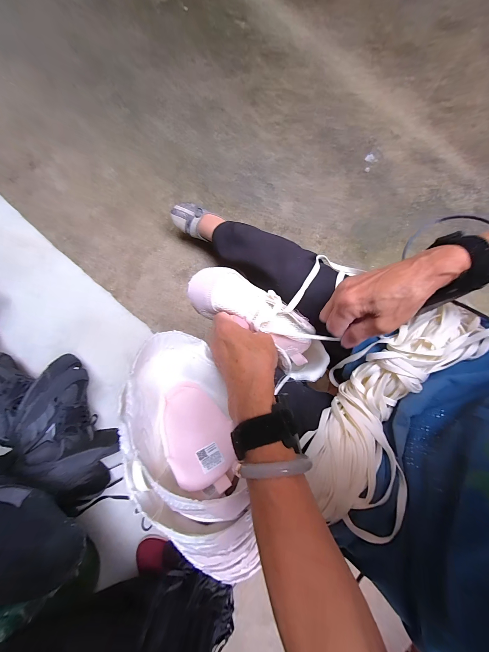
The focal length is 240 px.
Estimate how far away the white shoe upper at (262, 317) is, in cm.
32.3
